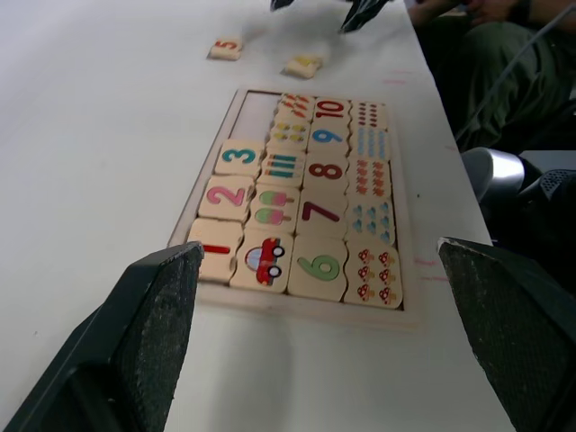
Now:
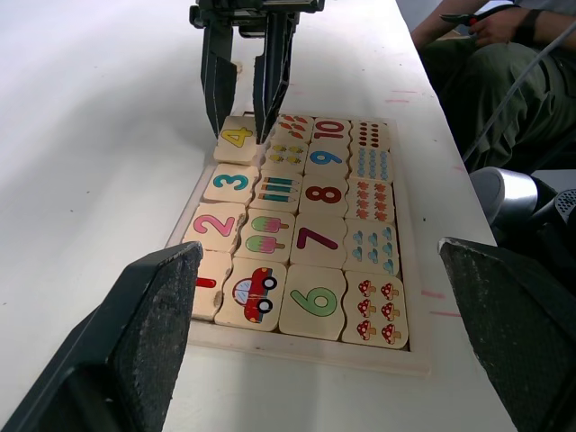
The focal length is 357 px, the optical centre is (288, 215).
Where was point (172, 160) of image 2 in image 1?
[180, 136]
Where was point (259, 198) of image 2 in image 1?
[266, 174]
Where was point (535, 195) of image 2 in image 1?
[521, 175]
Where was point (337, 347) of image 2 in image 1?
[340, 308]
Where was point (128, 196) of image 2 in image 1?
[141, 170]
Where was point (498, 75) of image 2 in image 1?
[490, 54]
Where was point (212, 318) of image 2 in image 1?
[228, 281]
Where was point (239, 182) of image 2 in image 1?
[247, 155]
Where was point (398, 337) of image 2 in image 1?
[393, 298]
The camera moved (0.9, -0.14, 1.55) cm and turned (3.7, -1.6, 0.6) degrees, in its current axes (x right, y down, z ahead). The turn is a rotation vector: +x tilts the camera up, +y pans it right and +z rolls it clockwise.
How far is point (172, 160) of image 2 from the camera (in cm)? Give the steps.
In image 1: (180, 136)
Lens distortion: small
Without the rotation = (180, 136) rotated by (-3.7, 1.6, -0.6) degrees = (191, 161)
Shift in x = 191 - 172 = 19 px
Pixels from centre = 191 - 288 = -97 px
Depth = (focal length * move right - pixels from centre * move ahead) / shift = (357 * 0.9 - (-97) * 1.55) / 19 = (321.3 - (-150.35)) / 19 = 471.65 / 19 = 24.8 cm
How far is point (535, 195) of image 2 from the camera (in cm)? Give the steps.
In image 1: (521, 175)
Lens distortion: small
Without the rotation = (521, 175) rotated by (-3.7, 1.6, -0.6) degrees = (534, 195)
Shift in x = 534 - 535 = -1 px, too small to triangulate
Depth by eye: about 38.7 cm
